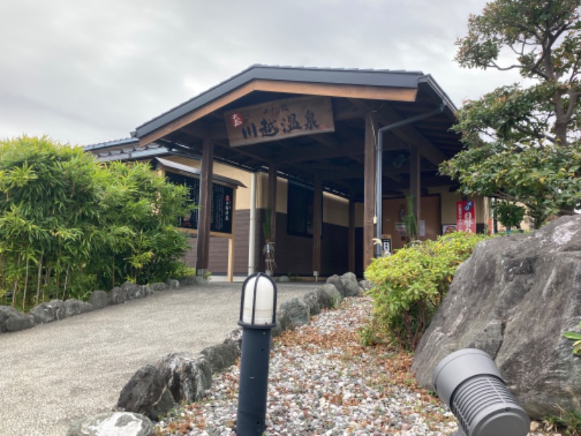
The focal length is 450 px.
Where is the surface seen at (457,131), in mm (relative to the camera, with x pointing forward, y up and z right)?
(7199, 1385, 2693)

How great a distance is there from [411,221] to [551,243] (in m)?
6.30

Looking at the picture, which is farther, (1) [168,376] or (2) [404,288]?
(2) [404,288]

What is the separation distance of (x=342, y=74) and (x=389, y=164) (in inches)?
206

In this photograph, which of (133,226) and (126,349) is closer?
(126,349)

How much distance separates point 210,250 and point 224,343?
381 inches

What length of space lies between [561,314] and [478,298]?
2.54 ft

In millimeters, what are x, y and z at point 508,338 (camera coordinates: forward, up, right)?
(2932, -787, 1425)

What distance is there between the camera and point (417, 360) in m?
3.60

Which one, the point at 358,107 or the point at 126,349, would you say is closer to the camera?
the point at 126,349

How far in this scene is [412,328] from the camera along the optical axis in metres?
4.16

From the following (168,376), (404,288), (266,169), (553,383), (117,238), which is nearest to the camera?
(553,383)

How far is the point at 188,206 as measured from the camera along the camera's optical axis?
349 inches

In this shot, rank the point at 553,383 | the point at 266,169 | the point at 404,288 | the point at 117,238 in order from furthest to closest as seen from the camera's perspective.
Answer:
the point at 266,169, the point at 117,238, the point at 404,288, the point at 553,383

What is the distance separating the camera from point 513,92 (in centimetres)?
626

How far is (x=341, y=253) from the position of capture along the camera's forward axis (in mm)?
15891

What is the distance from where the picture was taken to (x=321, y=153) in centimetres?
1091

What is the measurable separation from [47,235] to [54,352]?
203cm

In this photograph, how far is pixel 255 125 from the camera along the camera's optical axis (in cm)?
907

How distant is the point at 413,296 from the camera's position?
12.5ft

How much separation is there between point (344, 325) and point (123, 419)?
314 cm

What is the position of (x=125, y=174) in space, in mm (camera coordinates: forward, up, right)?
(8062, 792, -2977)

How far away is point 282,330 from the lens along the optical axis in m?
4.75
